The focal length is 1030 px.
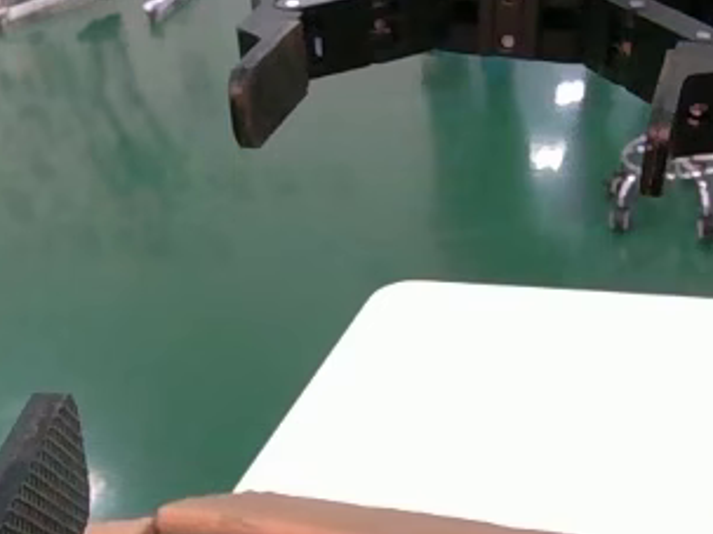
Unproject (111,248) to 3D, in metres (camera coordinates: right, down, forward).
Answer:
(-0.761, -0.055, 3.188)

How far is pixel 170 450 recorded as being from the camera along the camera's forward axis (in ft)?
7.305

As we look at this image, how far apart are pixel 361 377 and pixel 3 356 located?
1.817m

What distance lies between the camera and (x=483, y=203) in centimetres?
315.6

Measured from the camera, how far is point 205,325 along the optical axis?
8.845ft

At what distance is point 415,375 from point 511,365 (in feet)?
0.348

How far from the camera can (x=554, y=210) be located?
305.2 centimetres

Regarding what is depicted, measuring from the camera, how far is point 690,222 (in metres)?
2.862

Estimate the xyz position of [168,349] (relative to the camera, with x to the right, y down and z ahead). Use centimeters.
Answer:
(-48.2, 21.3, 260.6)

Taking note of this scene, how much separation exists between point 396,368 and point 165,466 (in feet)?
3.846

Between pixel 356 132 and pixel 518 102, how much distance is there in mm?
622

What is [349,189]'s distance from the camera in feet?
11.068

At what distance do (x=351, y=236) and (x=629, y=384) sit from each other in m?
2.037

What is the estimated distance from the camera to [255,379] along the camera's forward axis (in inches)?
96.20

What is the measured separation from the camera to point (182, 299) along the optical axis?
283.3cm

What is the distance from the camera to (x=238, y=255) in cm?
304.6

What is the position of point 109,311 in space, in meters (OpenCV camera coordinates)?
(-0.685, 0.126, 2.826)
